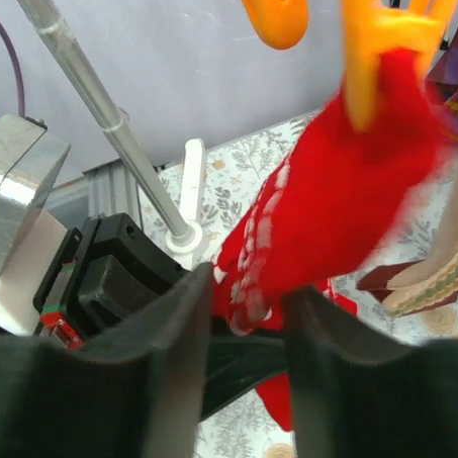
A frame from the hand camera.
Q: Trimming the image from the bottom edge upward, which of the red sock located at (x=329, y=202) or the orange clip located at (x=376, y=28) stays visible longer?
[A] the red sock
[B] the orange clip
A: [B]
Q: From the point of view of a person staring straight into this camera, is the red sock located at (x=329, y=202) toward their right or left?
[A] left
[B] right
A: [A]
